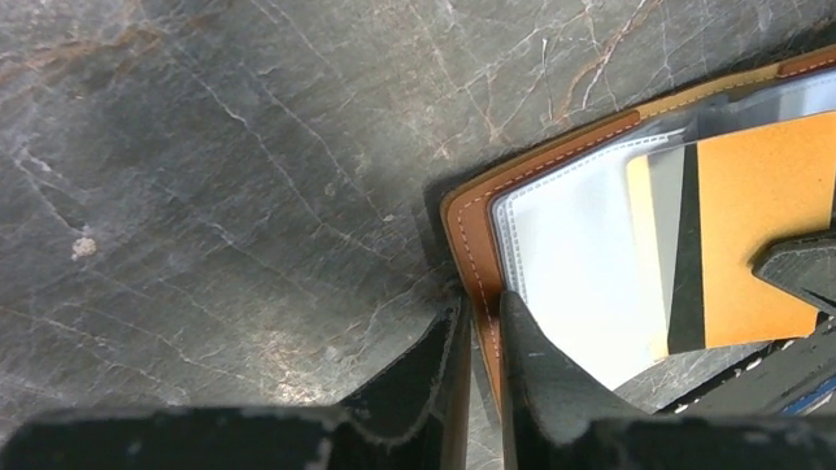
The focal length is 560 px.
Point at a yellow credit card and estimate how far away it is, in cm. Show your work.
Position in the image: (762, 225)
Edge pixels: (637, 250), (829, 222)
Size in the image = √((829 - 637)² + (250 - 222)²) = 194 px
Physical size ≈ 5.5 cm
Depth = focal length · physical size / size in the image = 560 · 5.5 / 194 = 15.9 cm
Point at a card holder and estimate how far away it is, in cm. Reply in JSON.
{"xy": [466, 231], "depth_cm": 13.3}
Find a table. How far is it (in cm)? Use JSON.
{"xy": [191, 114], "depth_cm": 9.9}
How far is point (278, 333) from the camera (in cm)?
13.0
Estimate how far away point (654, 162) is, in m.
0.147
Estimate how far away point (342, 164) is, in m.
0.117
